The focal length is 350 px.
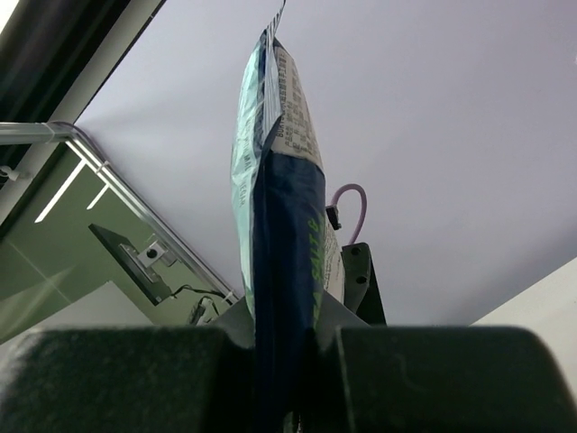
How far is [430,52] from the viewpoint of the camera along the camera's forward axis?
64.9 centimetres

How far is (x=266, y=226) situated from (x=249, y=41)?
72.9 centimetres

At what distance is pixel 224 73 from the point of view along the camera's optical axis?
2.422 feet

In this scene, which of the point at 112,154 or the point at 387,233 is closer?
the point at 387,233

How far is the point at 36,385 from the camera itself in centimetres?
3.1

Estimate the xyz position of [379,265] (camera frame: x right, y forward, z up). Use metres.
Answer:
(0.191, 0.776, -0.099)

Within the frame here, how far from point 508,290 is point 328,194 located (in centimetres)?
42.9

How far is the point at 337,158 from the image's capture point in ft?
2.41

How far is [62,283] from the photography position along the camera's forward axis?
271.9 cm

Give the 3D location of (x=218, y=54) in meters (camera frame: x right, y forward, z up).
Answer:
(-0.153, 0.731, 0.345)

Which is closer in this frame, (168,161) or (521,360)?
(521,360)

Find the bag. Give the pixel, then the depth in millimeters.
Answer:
[281,207], 87 millimeters

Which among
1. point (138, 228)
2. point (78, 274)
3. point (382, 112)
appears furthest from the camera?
point (78, 274)

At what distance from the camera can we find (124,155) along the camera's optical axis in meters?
0.83

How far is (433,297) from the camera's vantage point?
77.1 cm

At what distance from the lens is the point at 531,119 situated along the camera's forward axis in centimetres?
64.6

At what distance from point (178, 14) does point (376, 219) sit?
1.950 ft

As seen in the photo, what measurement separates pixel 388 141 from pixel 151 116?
20.59 inches
